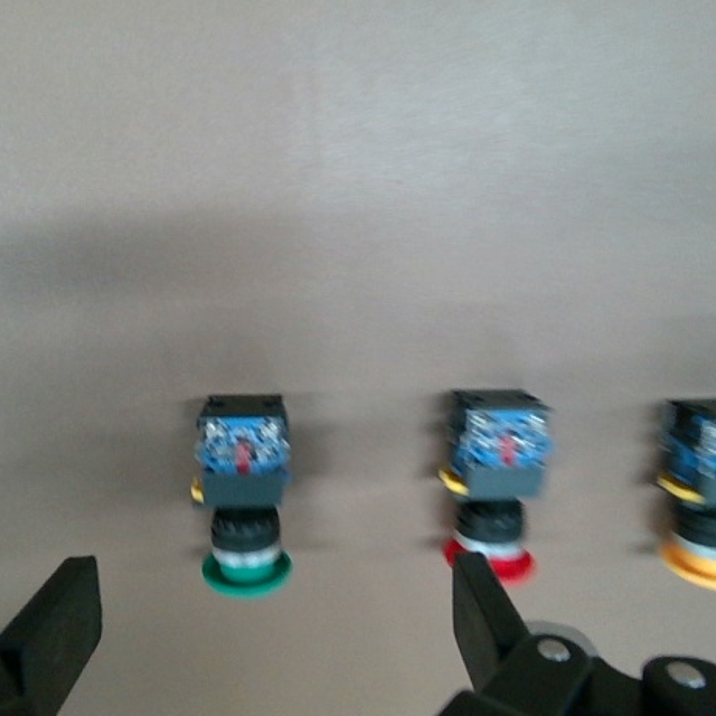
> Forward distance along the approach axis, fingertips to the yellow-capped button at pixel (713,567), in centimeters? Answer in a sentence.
The forward distance from the fingertips along the gripper's axis to the yellow-capped button at pixel (713,567) is 8.7 cm.
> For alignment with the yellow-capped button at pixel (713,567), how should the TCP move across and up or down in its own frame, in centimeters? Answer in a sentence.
The in-plane displacement from the gripper axis to the yellow-capped button at pixel (713,567) amounts to 18.3 cm right and 4.7 cm down.
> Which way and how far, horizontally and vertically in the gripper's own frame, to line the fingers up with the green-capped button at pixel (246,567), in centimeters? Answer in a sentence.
To line the gripper up with the green-capped button at pixel (246,567) in its own frame, it should move 1.7 cm left and 4.0 cm down.
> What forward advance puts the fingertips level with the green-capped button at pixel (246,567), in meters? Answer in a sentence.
Along where the gripper points, the separation between its tips and the green-capped button at pixel (246,567) is 0.077 m.
